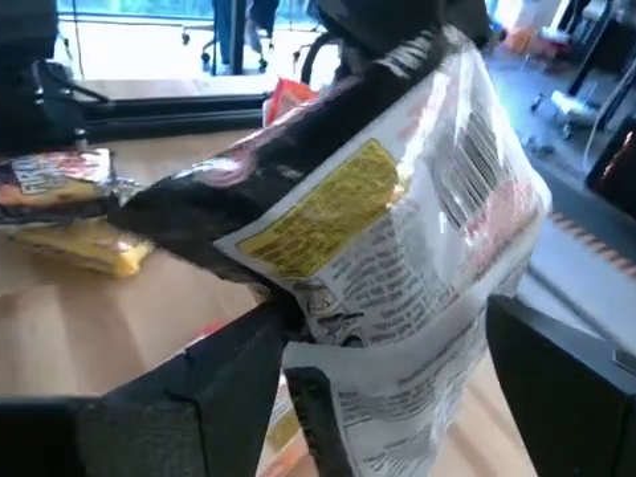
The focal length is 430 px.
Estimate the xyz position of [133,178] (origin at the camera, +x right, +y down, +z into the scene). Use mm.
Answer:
(-206, -68, 497)

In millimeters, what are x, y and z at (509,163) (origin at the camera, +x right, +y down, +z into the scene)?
(53, -21, 115)

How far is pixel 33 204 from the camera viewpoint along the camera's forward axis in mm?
358

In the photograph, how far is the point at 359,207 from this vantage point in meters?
0.090

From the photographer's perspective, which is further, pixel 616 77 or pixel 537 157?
pixel 616 77

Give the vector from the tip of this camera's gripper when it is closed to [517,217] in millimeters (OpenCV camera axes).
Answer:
(38, -25, 9)

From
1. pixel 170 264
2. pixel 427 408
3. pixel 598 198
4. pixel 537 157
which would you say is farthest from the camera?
pixel 537 157

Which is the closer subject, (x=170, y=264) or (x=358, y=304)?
(x=358, y=304)

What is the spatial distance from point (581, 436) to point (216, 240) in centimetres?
7.4

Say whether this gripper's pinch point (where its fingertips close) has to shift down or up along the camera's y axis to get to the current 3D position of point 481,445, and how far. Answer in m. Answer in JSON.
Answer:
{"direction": "down", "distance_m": 0.139}

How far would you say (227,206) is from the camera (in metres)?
0.085

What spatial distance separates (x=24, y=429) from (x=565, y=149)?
3.527 meters

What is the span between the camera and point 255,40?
283.9cm

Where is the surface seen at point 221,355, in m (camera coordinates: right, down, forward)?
(-0.016, 0.020, 0.074)

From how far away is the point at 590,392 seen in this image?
6.3 centimetres

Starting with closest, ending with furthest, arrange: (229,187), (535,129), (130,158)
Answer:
(229,187)
(130,158)
(535,129)

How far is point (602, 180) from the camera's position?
2.553 m

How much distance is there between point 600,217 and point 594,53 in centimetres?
180.7

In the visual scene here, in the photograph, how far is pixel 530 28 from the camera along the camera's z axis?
15.208 feet

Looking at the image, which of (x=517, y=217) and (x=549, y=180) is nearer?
(x=517, y=217)

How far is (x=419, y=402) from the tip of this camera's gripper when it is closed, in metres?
0.026

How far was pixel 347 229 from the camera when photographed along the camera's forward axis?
0.295 feet

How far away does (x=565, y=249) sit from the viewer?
6.663 ft

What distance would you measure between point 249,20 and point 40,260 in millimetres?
2748

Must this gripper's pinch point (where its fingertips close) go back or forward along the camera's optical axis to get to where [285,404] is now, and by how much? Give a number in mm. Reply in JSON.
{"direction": "forward", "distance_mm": 181}

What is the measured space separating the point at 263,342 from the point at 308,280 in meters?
0.016

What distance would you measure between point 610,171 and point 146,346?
9.661 ft
